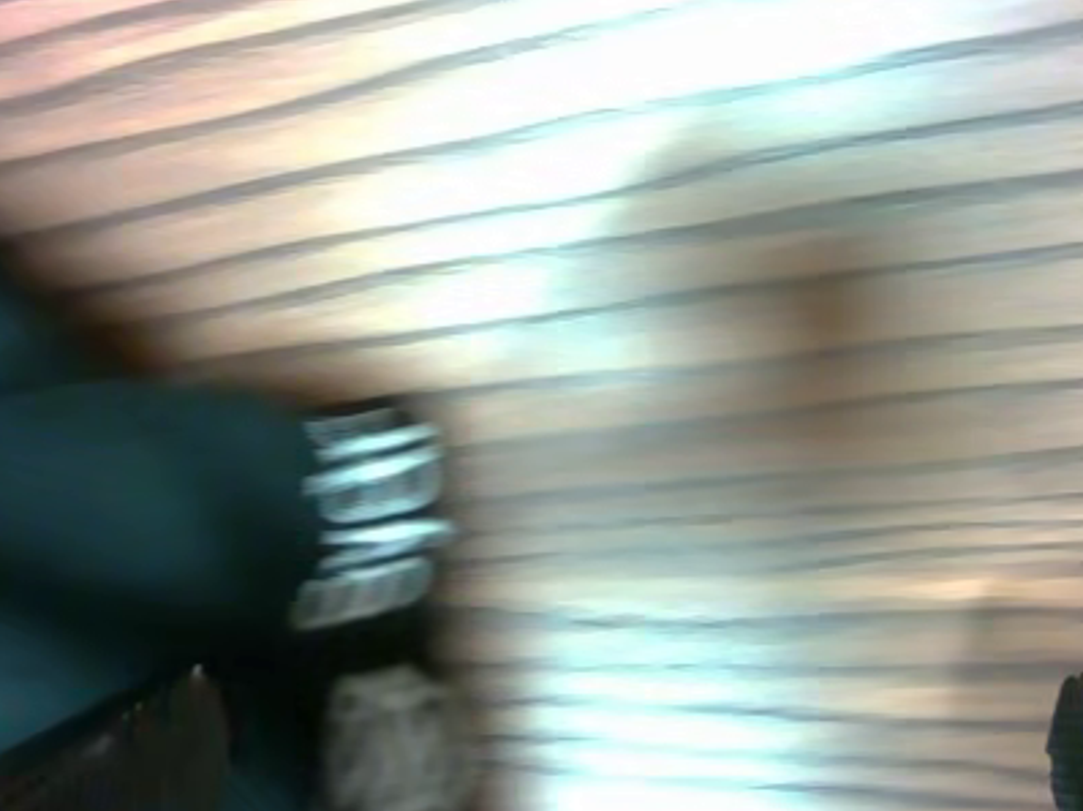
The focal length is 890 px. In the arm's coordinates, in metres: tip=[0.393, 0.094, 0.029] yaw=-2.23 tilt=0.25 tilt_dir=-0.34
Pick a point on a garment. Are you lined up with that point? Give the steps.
Garment: pixel (50, 526)
Spot straight below the gripper: (656, 578)
Error right in the image ≈ -0.091 m
Error up in the image ≈ 0.007 m
Image right, in the arm's axes = (cos(yaw), sin(yaw)) = (cos(-2.23), sin(-2.23)) = (-0.612, -0.790)
Image up, in the arm's axes = (-sin(yaw), cos(yaw)) = (0.790, -0.612)
Move = error right × image right + error up × image up = -0.091 × (-0.612, -0.790) + 0.007 × (0.790, -0.612) = (0.061, 0.068) m
New position = tip + move = (0.393, 0.094) + (0.061, 0.068) = (0.454, 0.162) m
Distance to move = √(0.061² + 0.068²) = 0.091 m
Lined up (within 0.02 m)? 0.091 ≥ 0.02, so no
